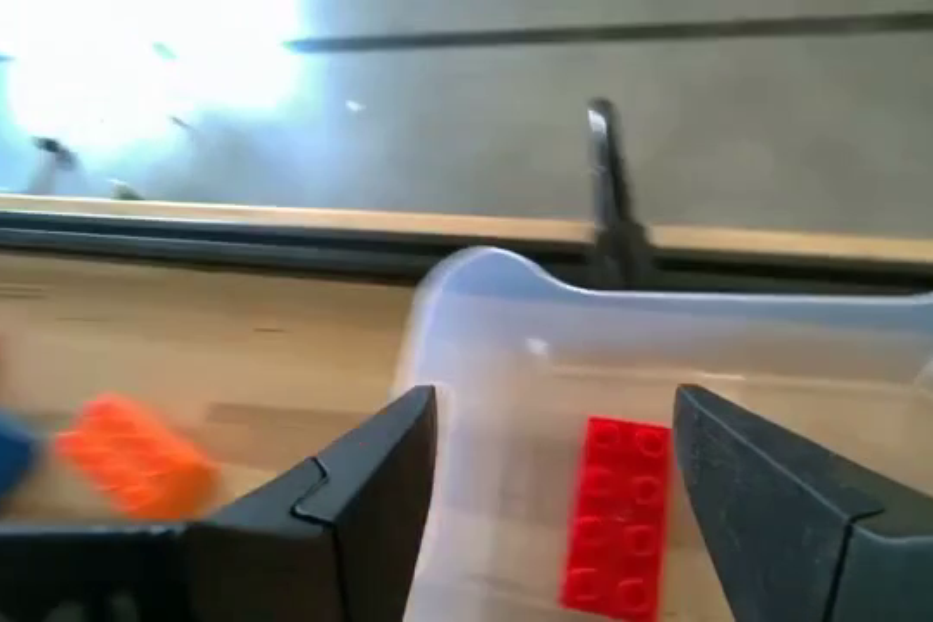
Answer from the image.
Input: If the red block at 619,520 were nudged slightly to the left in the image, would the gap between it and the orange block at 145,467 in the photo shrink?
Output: Yes.
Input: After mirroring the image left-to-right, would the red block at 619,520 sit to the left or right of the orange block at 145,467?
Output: Left.
